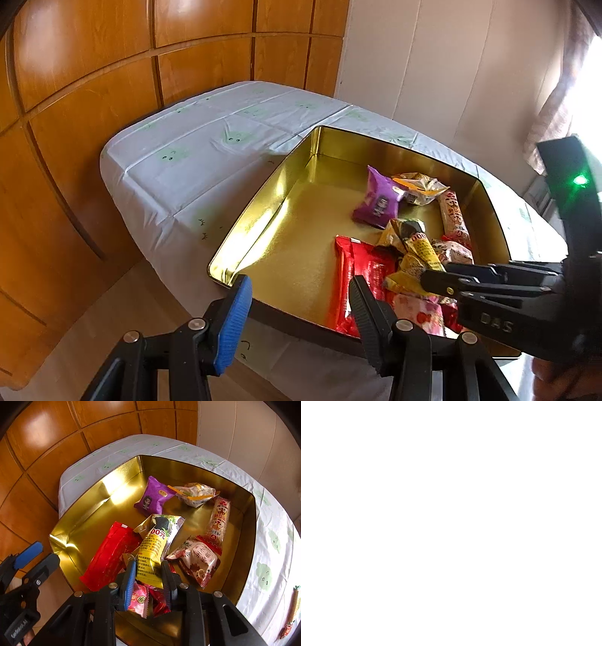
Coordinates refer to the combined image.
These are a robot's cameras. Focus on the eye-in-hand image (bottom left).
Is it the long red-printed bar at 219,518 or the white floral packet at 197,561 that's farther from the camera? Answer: long red-printed bar
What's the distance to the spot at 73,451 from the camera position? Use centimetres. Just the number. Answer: 42.4
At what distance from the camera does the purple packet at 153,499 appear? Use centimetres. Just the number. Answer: 17.6
